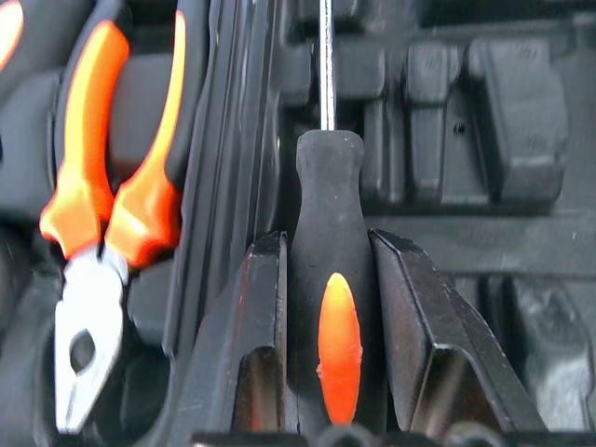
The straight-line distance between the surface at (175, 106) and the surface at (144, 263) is 5.0 cm.
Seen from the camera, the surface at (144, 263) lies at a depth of 10.5 cm.
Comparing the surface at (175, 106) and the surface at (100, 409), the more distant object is the surface at (175, 106).
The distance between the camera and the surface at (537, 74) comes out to 10.2 cm.
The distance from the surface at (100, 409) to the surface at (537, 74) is 15.0 cm.
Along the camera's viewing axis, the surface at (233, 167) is 10.4 cm out.
